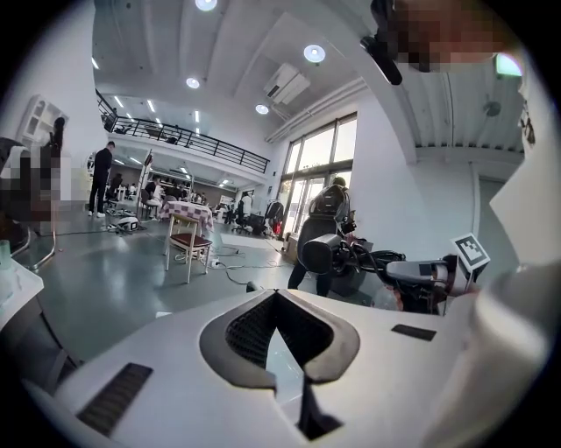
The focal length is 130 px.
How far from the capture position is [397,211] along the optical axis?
68.12 inches

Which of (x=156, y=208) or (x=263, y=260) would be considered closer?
(x=263, y=260)

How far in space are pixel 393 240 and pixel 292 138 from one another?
5.689 metres

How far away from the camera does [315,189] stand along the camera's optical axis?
3.957 metres

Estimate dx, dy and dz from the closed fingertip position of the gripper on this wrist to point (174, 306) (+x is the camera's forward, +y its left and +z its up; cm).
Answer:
(67.0, 82.8, -60.5)

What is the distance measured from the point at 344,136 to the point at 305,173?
5.645 feet

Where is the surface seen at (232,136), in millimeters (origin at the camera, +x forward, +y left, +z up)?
(4824, 1942, 3733)

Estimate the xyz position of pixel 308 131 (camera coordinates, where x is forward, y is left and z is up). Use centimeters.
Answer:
(462.1, -122.4, 373.0)

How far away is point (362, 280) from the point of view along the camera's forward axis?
187.2cm

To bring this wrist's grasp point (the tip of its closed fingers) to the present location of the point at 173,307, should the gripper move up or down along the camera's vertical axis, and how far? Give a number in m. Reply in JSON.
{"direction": "down", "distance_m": 0.606}

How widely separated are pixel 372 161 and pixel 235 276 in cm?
321.3

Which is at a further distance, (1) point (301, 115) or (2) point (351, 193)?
(1) point (301, 115)

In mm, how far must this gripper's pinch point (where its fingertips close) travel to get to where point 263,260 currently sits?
2517

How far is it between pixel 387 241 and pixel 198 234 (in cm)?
287.4

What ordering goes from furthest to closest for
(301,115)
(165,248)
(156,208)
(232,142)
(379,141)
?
(232,142) → (301,115) → (156,208) → (379,141) → (165,248)

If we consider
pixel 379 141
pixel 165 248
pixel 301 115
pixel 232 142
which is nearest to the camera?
pixel 165 248

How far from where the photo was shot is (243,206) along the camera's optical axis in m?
4.726

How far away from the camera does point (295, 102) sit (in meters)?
3.877

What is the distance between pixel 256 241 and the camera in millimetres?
3843

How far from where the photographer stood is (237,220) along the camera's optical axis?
467.2 centimetres

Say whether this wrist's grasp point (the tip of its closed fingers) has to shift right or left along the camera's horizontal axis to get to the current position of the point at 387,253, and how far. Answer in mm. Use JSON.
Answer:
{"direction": "right", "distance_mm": 207}

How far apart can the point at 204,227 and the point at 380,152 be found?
3394 mm

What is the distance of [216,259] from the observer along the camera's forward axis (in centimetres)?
190.8

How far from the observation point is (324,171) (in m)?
3.661

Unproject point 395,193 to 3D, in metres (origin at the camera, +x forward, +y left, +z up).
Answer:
(1.782, -1.991, 0.512)

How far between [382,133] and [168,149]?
21.842 ft
